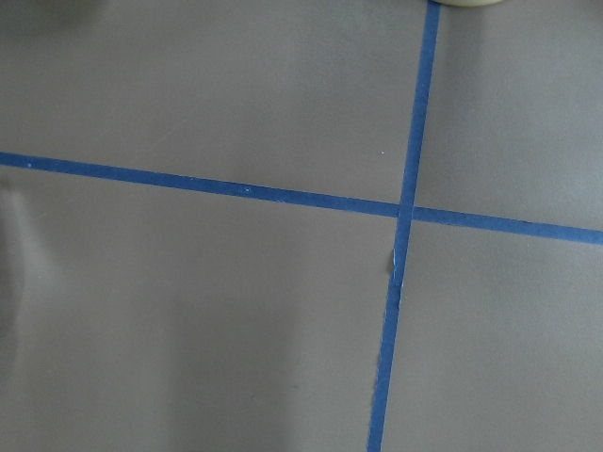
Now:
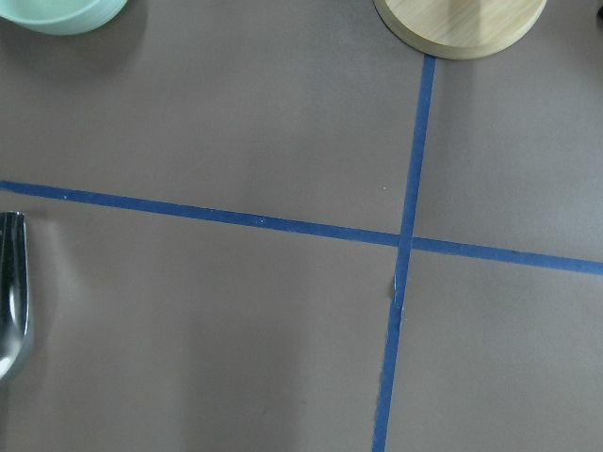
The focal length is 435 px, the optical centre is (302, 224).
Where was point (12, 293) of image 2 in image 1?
out of view
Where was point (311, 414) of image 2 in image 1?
[302, 399]
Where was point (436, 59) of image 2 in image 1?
[441, 6]
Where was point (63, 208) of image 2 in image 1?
[28, 177]
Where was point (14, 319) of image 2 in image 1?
out of view
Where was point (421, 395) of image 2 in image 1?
[422, 379]
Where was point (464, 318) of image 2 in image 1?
[469, 295]
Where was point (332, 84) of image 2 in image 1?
[324, 35]
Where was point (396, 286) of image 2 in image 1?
[395, 261]
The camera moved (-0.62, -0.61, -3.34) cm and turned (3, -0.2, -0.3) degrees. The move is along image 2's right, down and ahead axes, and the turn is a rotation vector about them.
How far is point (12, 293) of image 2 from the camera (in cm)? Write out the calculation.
In image 1: out of view, so can't triangulate
Estimated depth ≈ 35.1 cm
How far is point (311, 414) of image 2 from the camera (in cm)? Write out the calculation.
In image 1: (302, 399)
Lens distortion: small
Without the rotation = (302, 399) rotated by (-3, 0.2, 0.3) degrees = (303, 426)
Shift in y = 426 - 414 = 12 px
Pixels from centre = 426 - 224 = 202 px
Depth = (focal length · move down - pixels from centre · move ahead) / shift = (435 · (-0.61) - 202 · (-3.34)) / 12 = (-265.35 - (-674.68)) / 12 = 409.33 / 12 = 34.1 cm
